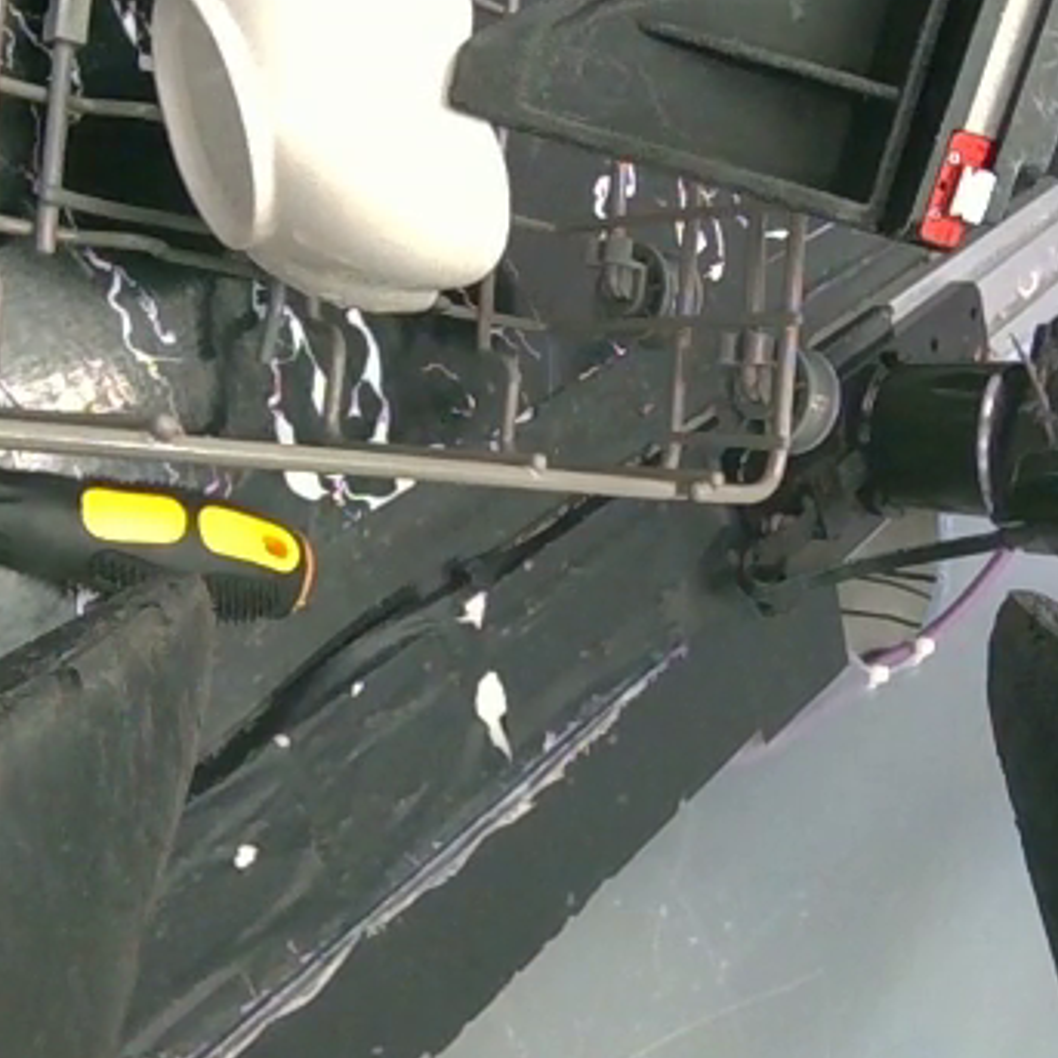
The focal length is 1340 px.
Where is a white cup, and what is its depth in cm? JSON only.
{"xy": [316, 4], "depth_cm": 23.1}
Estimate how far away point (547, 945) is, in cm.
42.9
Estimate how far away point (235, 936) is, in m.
0.342
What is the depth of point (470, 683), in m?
0.401
